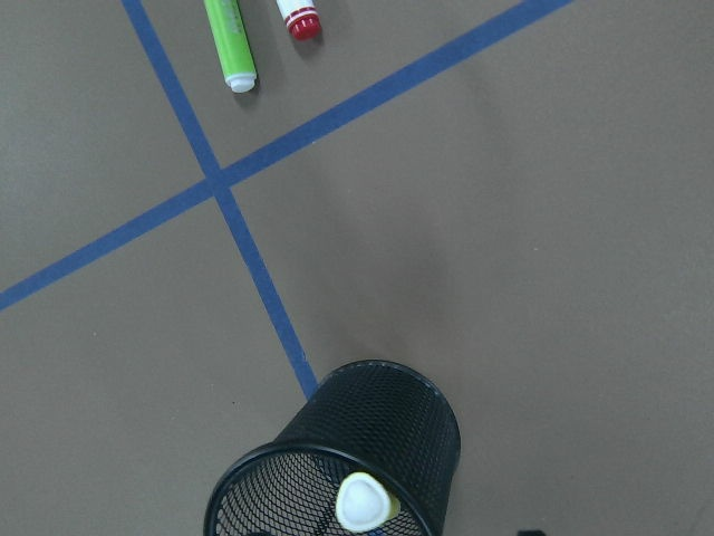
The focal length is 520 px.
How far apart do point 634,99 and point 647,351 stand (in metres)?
0.110

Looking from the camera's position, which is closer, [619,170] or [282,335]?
[619,170]

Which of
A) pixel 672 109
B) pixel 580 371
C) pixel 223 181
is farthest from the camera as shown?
pixel 223 181

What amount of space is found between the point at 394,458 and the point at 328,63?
0.592ft

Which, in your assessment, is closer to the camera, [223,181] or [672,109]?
[672,109]

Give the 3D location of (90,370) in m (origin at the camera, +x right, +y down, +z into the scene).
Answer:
(-0.164, 0.062, 0.319)

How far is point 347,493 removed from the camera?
15.6 centimetres

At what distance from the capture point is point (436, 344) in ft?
0.844

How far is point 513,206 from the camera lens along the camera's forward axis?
0.776 feet

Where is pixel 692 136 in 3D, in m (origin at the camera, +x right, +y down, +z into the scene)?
(0.139, -0.055, 0.213)

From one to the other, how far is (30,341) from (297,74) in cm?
23.9

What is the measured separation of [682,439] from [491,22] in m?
0.205

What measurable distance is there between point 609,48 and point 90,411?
0.345 meters

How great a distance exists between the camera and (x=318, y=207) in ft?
0.859

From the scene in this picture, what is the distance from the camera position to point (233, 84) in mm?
251

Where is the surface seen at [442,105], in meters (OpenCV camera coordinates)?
(0.039, -0.076, 0.238)

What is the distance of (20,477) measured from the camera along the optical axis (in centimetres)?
35.1

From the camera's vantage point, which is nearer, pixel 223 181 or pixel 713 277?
pixel 713 277

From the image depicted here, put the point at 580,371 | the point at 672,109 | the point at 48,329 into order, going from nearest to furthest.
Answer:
1. the point at 672,109
2. the point at 580,371
3. the point at 48,329

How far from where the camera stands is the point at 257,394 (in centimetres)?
29.0

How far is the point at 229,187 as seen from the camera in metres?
0.273

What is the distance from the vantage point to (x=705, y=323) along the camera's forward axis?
0.224 metres

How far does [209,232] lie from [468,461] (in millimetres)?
181
